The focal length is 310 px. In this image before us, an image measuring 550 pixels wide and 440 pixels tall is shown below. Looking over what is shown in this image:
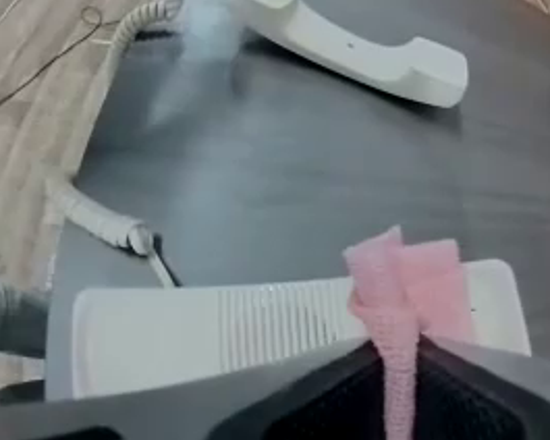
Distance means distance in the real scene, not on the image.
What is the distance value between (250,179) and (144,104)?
90mm

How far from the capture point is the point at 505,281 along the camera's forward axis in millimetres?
121

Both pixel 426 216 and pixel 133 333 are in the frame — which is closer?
pixel 133 333

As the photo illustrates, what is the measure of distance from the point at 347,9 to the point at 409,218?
0.23 m

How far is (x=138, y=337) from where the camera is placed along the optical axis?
0.464 ft

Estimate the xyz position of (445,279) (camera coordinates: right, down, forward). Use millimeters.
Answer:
(65, 25, 110)

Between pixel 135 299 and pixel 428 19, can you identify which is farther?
pixel 428 19

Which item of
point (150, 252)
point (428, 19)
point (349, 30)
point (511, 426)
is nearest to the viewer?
point (511, 426)

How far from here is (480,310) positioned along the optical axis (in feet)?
0.40

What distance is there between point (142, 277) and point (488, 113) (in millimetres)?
325

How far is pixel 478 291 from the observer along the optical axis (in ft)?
0.41

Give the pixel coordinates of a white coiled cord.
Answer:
(90, 212)

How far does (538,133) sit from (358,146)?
239 mm

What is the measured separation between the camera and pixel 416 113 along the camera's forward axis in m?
0.24

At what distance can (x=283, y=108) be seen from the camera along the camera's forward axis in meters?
0.22

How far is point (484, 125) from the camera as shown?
24.6cm

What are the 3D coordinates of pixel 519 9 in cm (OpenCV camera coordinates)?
(40.9, -38.6, 36.1)

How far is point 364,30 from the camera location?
265 millimetres

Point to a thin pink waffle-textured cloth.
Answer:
(403,279)
